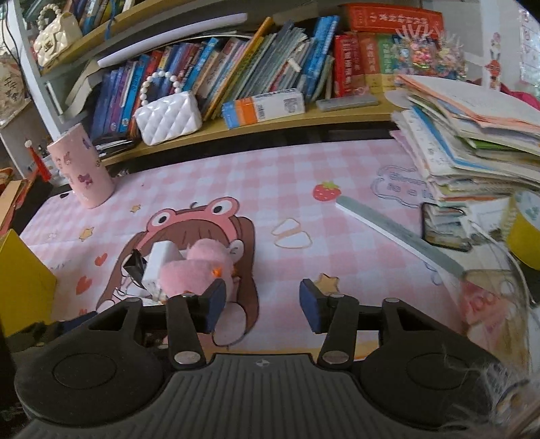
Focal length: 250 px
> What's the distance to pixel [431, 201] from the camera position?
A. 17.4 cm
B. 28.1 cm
B. 28.1 cm
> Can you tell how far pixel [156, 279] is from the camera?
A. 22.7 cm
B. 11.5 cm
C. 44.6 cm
A. 22.7 cm
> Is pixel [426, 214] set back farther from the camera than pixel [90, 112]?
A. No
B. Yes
A. No
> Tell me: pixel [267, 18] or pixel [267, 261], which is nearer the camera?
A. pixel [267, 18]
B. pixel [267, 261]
B. pixel [267, 261]
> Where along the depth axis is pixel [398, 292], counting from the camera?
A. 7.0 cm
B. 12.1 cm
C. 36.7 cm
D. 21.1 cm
D. 21.1 cm
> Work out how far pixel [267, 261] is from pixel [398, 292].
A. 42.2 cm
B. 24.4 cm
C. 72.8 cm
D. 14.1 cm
D. 14.1 cm
